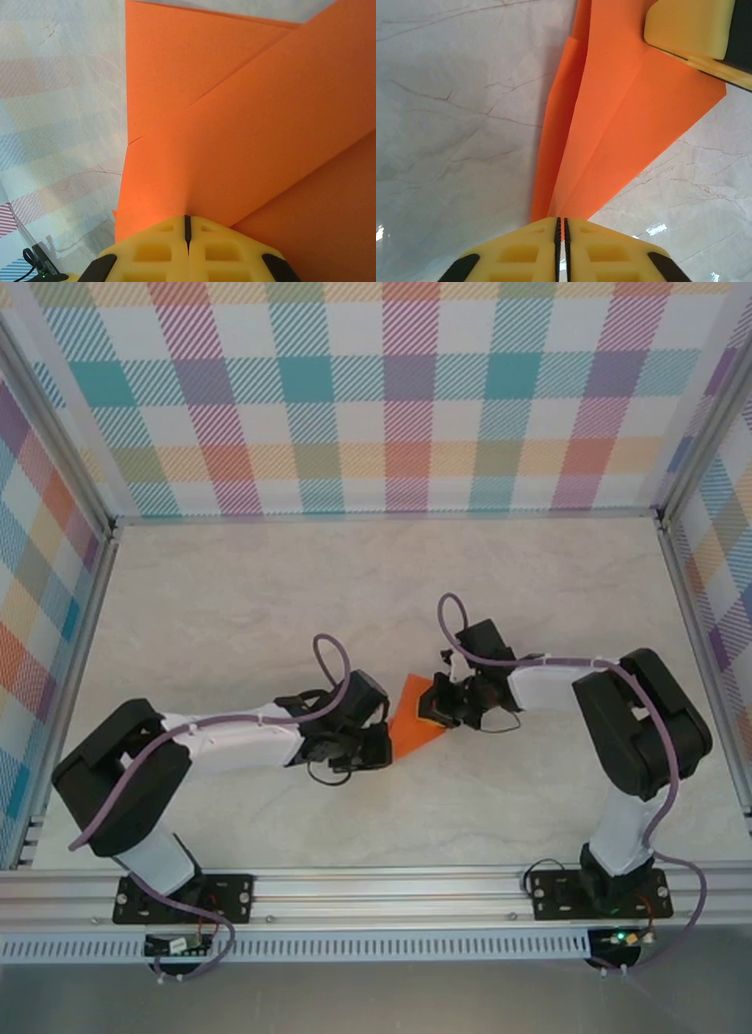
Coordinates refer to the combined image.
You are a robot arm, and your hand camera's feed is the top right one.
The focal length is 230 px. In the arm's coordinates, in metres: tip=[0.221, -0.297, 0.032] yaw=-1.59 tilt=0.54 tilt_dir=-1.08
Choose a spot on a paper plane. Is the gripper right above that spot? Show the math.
Paper plane: at (622, 129)
Where the gripper would land: (554, 220)
Offset right in the image ≈ 0.032 m
Offset up in the image ≈ 0.038 m
Image right, in the arm's axes = (cos(yaw), sin(yaw)) = (cos(-1.59), sin(-1.59)) = (-0.019, -1.000)
Image up, in the arm's axes = (-sin(yaw), cos(yaw)) = (1.000, -0.019)
Move = offset right * image right + offset up * image up = 0.032 * (-0.019, -1.000) + 0.038 * (1.000, -0.019) = (0.037, -0.033) m
Target = tip + move = (0.221, -0.297) + (0.037, -0.033) = (0.258, -0.330) m
Distance to move = sqrt(0.037^2 + (-0.033)^2) = 0.050 m
Lined up (within 0.02 m)? 0.050 >= 0.02, so no
